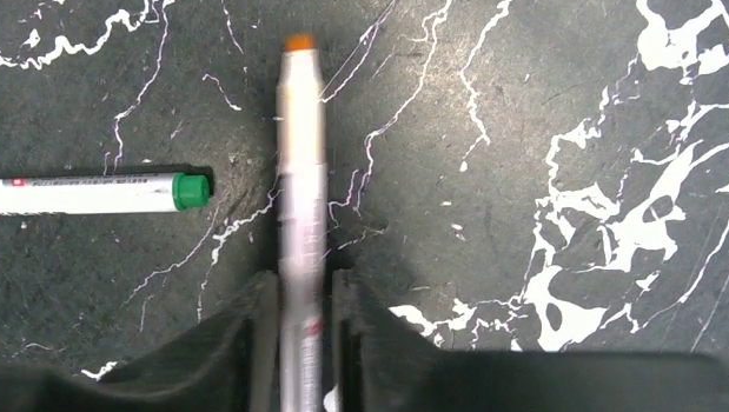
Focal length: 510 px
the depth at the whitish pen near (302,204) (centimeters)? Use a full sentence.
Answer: The distance from the camera to the whitish pen near (302,204) is 13.7 centimeters.
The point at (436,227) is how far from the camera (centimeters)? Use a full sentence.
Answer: From the viewpoint of this photo, the point at (436,227) is 15.0 centimeters away.
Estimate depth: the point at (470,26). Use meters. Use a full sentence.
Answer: The depth of the point at (470,26) is 0.136 meters.
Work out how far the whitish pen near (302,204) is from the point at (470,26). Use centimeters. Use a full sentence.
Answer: Measured point to point, the whitish pen near (302,204) and the point at (470,26) are 6.4 centimeters apart.
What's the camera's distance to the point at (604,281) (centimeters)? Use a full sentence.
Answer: Relative to the camera, the point at (604,281) sits at a depth of 15.6 centimeters.
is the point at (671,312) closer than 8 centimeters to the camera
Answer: no
